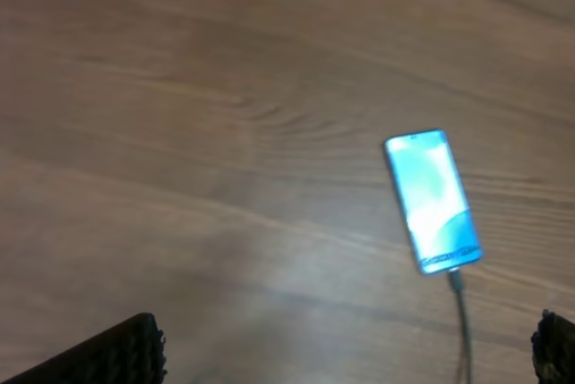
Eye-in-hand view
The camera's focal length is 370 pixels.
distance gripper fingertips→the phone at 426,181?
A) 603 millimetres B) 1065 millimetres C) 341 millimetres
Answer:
C
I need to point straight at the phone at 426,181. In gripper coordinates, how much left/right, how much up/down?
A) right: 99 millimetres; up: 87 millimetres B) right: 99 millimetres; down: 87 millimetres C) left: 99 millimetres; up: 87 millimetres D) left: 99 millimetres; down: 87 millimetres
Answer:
B
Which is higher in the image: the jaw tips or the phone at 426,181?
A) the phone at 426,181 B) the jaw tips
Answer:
A
